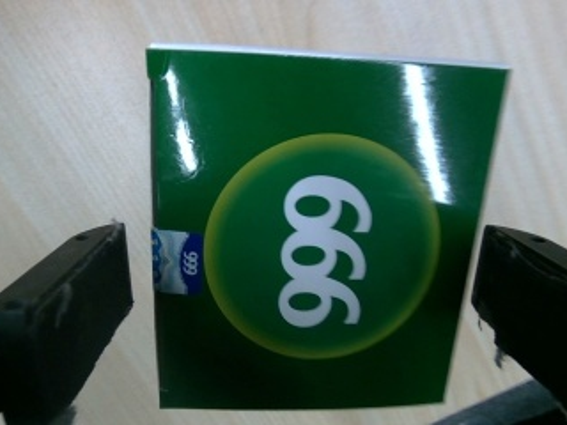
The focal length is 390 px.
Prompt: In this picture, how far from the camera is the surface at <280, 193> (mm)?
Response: 87

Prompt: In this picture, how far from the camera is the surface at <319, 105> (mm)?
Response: 83

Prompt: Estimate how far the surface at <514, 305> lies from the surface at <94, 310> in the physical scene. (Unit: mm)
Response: 85

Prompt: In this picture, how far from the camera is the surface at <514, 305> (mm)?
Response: 81

